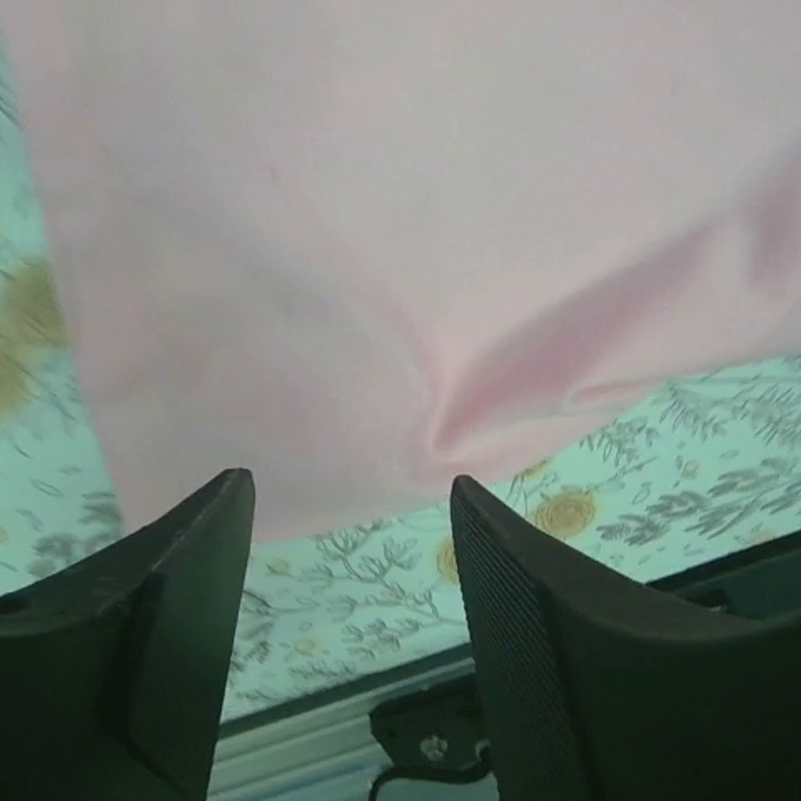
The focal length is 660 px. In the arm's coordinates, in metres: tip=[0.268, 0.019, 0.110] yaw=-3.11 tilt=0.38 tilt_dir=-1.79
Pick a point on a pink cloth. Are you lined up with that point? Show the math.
Pink cloth: pixel (382, 246)
Spot straight below the gripper: (323, 329)
Gap right in the picture ≈ 0.020 m
Gap up in the picture ≈ 0.029 m
Picture right, in the arm's axes = (cos(yaw), sin(yaw)) = (cos(-3.11), sin(-3.11)) = (-1.000, -0.032)
Picture up, in the arm's axes = (-sin(yaw), cos(yaw)) = (0.032, -1.000)
Move = gap right × picture right + gap up × picture up = 0.020 × (-1.000, -0.032) + 0.029 × (0.032, -1.000) = (-0.019, -0.030) m
Target = tip + move = (0.268, 0.019) + (-0.019, -0.030) = (0.249, -0.011) m
Length of the move = √((-0.019)² + (-0.030)²) = 0.036 m
Lined up (within 0.02 m)? 0.036 ≥ 0.02, so no
